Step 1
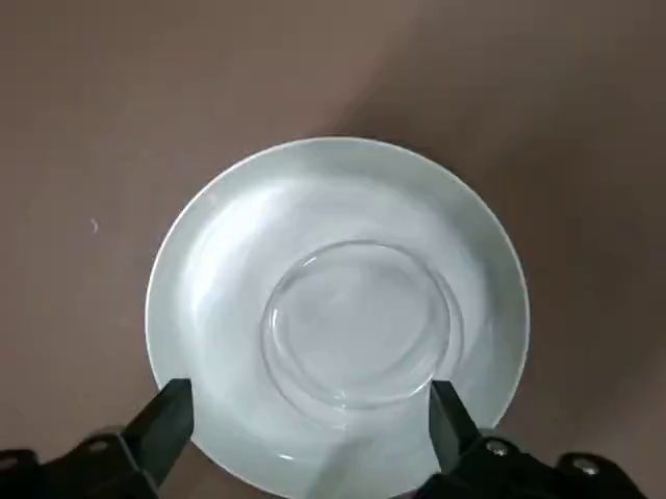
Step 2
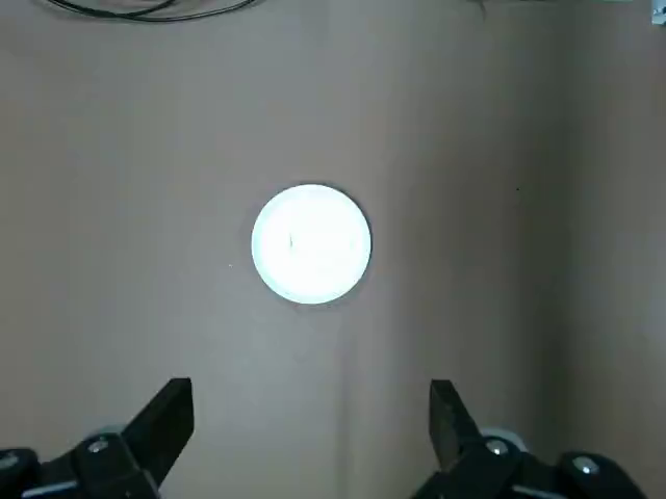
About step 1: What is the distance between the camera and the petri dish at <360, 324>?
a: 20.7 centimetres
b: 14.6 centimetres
a

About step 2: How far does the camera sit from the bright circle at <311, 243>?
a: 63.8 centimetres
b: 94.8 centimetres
a

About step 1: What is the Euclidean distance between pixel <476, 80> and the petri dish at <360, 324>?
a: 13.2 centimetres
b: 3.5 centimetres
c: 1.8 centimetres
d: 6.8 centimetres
a

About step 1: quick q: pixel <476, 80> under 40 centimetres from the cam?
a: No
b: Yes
b

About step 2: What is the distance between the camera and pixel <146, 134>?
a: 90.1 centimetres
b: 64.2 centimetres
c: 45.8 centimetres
b

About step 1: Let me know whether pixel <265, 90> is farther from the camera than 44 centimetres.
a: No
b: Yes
a

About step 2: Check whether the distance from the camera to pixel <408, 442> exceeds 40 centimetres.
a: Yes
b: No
a

